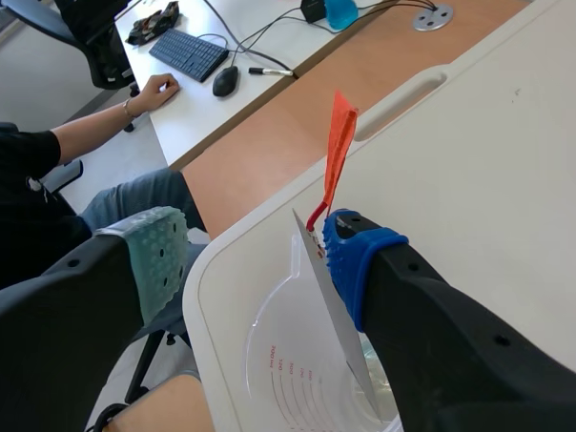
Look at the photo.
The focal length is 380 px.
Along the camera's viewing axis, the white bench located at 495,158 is 27.9 cm out.
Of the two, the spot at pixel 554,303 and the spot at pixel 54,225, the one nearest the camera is the spot at pixel 554,303.
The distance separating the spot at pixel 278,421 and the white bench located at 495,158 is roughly 24.7 cm.
